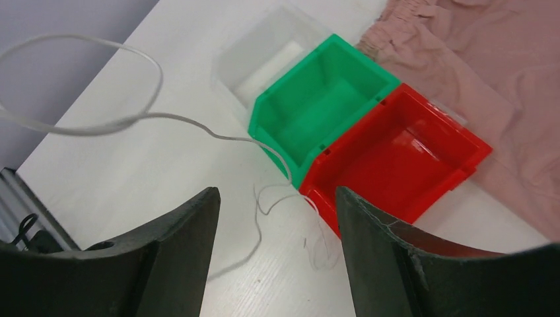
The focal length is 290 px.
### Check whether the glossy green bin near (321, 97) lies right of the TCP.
Yep

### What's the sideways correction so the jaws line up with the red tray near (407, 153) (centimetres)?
Close to 17.3 centimetres to the right.

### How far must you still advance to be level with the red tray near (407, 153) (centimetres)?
16.5 centimetres along the approach axis.

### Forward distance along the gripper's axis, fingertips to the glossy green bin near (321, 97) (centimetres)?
27.7 centimetres in the pointing direction.

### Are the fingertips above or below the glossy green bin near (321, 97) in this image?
In the image, the fingertips are below the glossy green bin near (321, 97).

